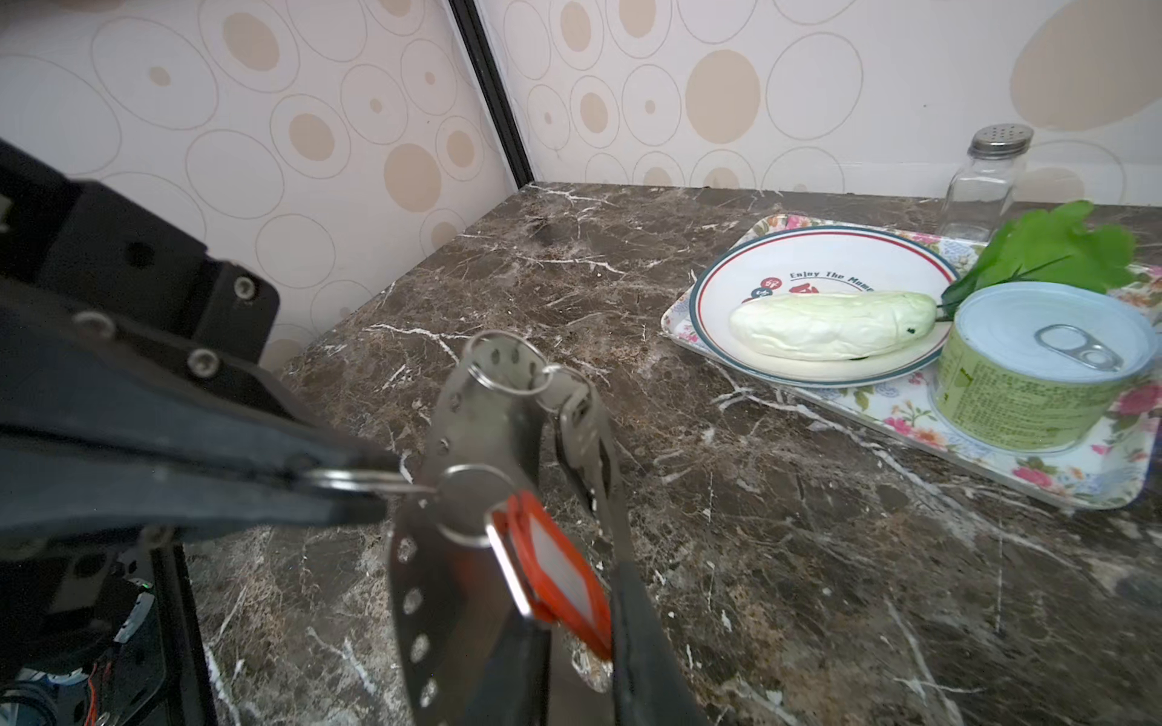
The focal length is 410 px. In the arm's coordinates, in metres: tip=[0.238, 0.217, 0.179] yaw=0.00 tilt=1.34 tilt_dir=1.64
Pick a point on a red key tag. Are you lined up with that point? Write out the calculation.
Red key tag: at (555, 569)
Going straight down, the gripper lands at: (582, 592)
Gap right in the image ≈ -0.001 m
Gap up in the image ≈ -0.003 m
Image right, in the arm's axes = (cos(yaw), sin(yaw)) = (cos(0.00), sin(0.00)) = (1.000, 0.000)
Image up, in the arm's axes = (-sin(yaw), cos(yaw)) = (0.000, 1.000)
Move = gap right × image right + gap up × image up = -0.001 × (1.000, 0.000) + (-0.003) × (0.000, 1.000) = (-0.001, -0.003) m
New position = tip + move = (0.238, 0.217) + (-0.001, -0.003) = (0.237, 0.214) m
Distance to move = √((-0.001)² + (-0.003)²) = 0.003 m
Lined up (within 0.02 m)? 0.003 < 0.02, so yes
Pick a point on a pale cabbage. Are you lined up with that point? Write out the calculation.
Pale cabbage: at (830, 322)
Going straight down, the gripper lands at: (582, 592)
Gap right in the image ≈ 0.148 m
Gap up in the image ≈ 0.196 m
Image right, in the arm's axes = (cos(yaw), sin(yaw)) = (cos(0.00), sin(0.00)) = (1.000, 0.000)
Image up, in the arm's axes = (-sin(yaw), cos(yaw)) = (0.000, 1.000)
Move = gap right × image right + gap up × image up = 0.148 × (1.000, 0.000) + 0.196 × (0.000, 1.000) = (0.148, 0.196) m
New position = tip + move = (0.238, 0.217) + (0.148, 0.196) = (0.386, 0.413) m
Distance to move = √(0.148² + 0.196²) = 0.246 m
Lined up (within 0.02 m)? 0.246 ≥ 0.02, so no
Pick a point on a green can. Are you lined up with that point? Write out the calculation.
Green can: at (1037, 363)
Going straight down, the gripper lands at: (582, 592)
Gap right in the image ≈ 0.216 m
Gap up in the image ≈ 0.122 m
Image right, in the arm's axes = (cos(yaw), sin(yaw)) = (cos(0.00), sin(0.00)) = (1.000, 0.000)
Image up, in the arm's axes = (-sin(yaw), cos(yaw)) = (0.000, 1.000)
Move = gap right × image right + gap up × image up = 0.216 × (1.000, 0.000) + 0.122 × (0.000, 1.000) = (0.216, 0.122) m
New position = tip + move = (0.238, 0.217) + (0.216, 0.122) = (0.454, 0.339) m
Distance to move = √(0.216² + 0.122²) = 0.248 m
Lined up (within 0.02 m)? 0.248 ≥ 0.02, so no
